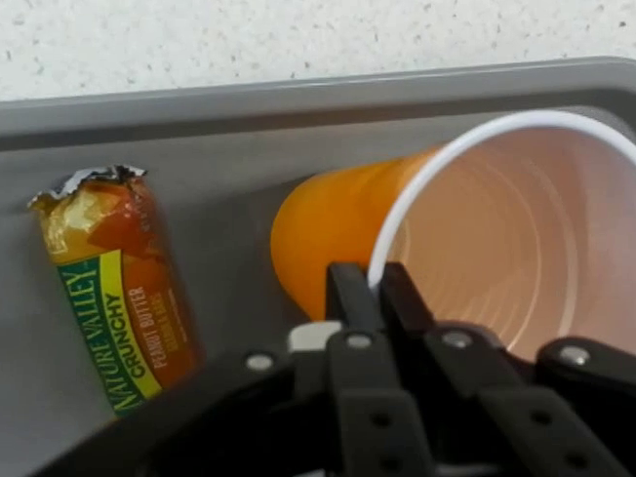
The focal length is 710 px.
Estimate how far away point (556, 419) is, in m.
0.10
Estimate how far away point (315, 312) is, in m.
0.23
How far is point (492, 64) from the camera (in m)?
0.28
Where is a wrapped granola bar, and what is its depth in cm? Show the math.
Pixel: (116, 300)
Endpoints: (70, 304), (169, 265)
Span in the image = √((169 − 70)² + (304 − 265)²) = 106 px
Real span ≈ 3.9 cm
Depth = focal length × real span ÷ span in the image = 710 × 3.9 ÷ 106 = 26.1 cm
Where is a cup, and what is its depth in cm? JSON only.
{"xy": [526, 232], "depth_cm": 21.6}
